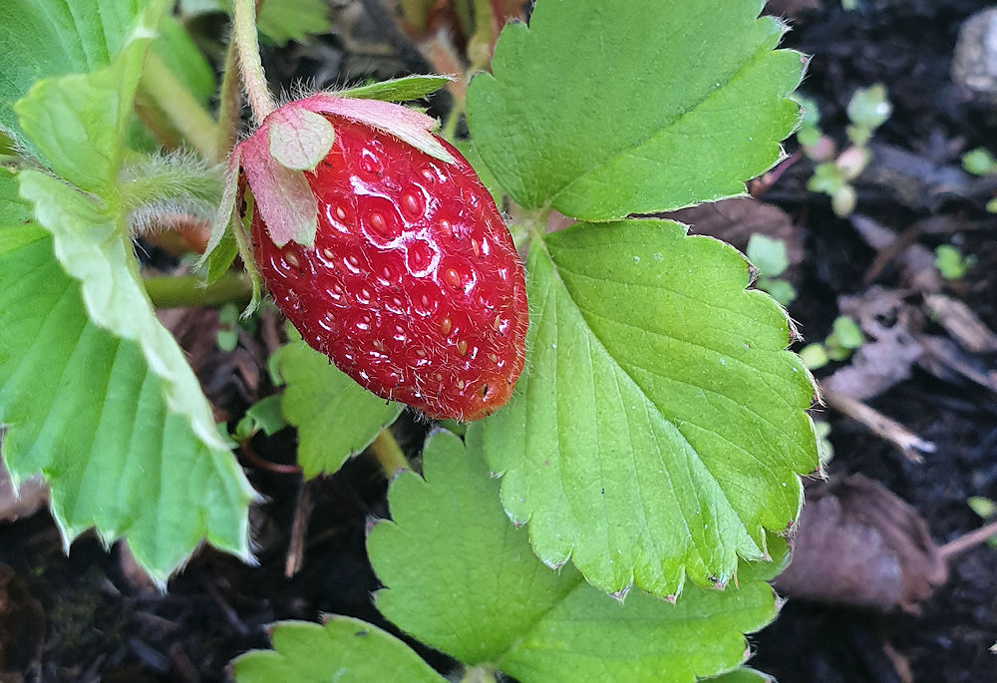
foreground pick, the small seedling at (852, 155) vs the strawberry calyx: the strawberry calyx
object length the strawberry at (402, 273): 1.3 inches
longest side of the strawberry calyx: 1.0 inches
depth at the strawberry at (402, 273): 4.4 inches
